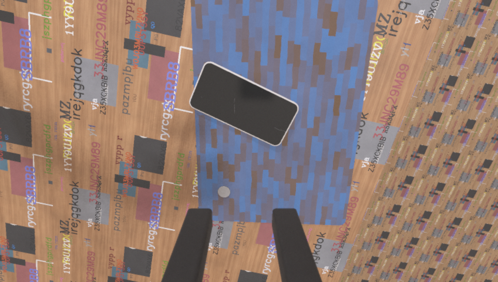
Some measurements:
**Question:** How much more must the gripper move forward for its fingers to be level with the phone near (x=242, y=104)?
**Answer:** 26.8 centimetres

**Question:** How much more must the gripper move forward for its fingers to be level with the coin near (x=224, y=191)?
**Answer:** 27.5 centimetres

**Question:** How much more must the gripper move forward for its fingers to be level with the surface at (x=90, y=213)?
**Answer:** 29.2 centimetres

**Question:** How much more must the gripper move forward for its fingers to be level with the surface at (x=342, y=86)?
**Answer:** 26.9 centimetres

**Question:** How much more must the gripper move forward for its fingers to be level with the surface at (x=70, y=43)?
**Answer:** 29.2 centimetres

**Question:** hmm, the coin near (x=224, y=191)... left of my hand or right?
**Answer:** Left

